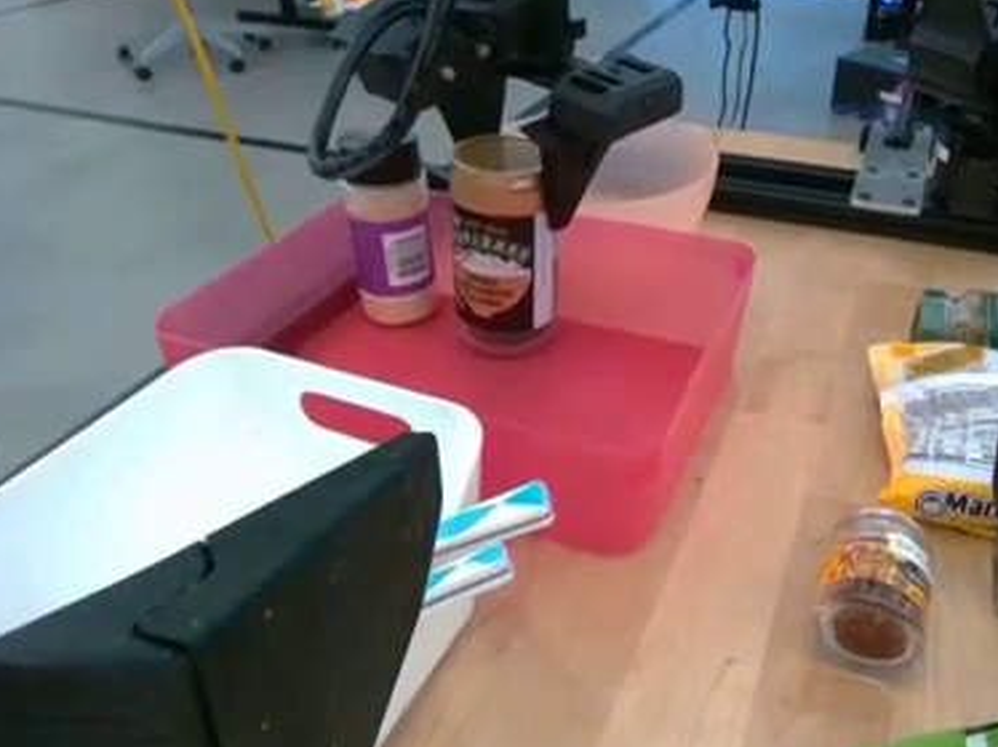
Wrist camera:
from the camera's view, the pink tray at (652, 380) is, relative to the brown-labelled spice jar, on the right.
the on-screen vertical direction for getting the pink tray at (652, 380) to the brown-labelled spice jar is up
